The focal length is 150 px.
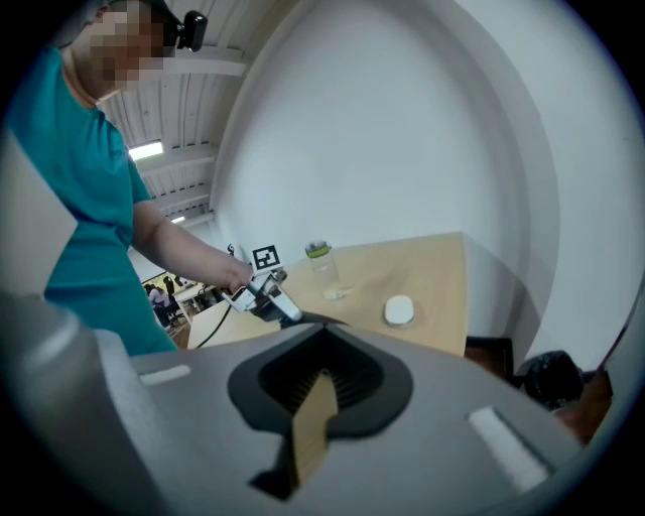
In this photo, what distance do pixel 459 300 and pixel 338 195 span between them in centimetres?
82.0

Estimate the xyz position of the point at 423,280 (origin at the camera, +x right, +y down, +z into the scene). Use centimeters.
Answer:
(26.0, 7.0, 35.0)

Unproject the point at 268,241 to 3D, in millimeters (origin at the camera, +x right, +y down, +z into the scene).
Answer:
(-680, -155, 1834)

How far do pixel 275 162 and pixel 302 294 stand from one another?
3.834ft

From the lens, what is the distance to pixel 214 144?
184.3cm

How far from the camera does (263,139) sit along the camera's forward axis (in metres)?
1.15

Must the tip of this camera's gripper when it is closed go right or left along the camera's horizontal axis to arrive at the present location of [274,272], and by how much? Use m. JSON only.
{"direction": "left", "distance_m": 0.095}

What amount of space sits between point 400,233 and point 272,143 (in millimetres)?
1227

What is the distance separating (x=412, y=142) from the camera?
512 mm

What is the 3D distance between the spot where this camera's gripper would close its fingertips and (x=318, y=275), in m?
0.29

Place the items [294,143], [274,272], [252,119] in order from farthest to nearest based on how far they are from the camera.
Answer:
[252,119] > [294,143] > [274,272]

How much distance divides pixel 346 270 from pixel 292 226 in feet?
2.88

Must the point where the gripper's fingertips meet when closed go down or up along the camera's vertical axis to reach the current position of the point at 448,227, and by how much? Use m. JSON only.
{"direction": "up", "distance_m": 0.169}

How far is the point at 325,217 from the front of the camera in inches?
41.04

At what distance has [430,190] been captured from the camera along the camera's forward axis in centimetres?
55.1

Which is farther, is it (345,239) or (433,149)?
(345,239)

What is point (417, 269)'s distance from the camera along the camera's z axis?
412 millimetres

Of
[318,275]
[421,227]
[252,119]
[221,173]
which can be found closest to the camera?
[318,275]

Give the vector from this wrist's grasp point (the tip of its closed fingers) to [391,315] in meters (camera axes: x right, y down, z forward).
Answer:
(0.135, 0.064, 0.153)

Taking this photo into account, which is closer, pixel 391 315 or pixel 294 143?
pixel 391 315

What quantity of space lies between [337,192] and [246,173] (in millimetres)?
1347

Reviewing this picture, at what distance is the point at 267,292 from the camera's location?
285 millimetres

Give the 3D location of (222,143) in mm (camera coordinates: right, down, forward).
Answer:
(-1343, -1468, 1545)

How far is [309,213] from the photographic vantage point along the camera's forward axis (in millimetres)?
1125

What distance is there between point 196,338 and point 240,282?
0.42 meters

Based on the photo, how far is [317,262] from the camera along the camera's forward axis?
0.38 m

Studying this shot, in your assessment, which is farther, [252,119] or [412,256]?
[252,119]
